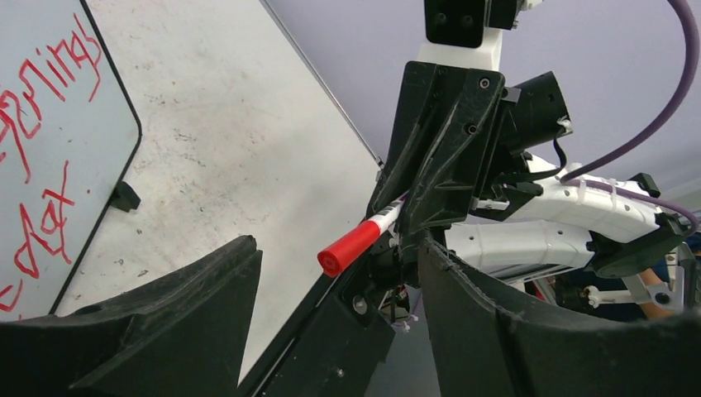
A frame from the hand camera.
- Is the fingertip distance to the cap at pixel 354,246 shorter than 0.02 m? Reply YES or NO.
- YES
